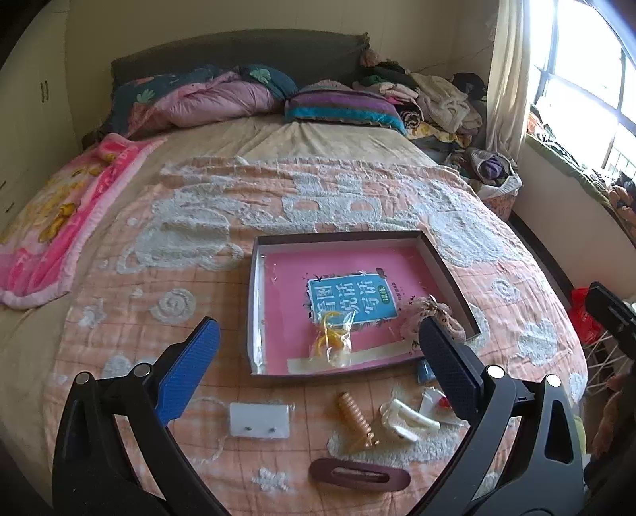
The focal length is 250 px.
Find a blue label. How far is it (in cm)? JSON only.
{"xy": [352, 298], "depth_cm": 34.8}
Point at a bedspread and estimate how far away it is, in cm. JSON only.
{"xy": [158, 246], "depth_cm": 39.6}
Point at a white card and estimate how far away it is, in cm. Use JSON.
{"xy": [258, 419], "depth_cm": 21.1}
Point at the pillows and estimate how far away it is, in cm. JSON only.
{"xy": [342, 108], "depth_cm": 101.2}
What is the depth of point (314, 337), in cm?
30.2
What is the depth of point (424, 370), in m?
0.253
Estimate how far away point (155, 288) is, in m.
0.329
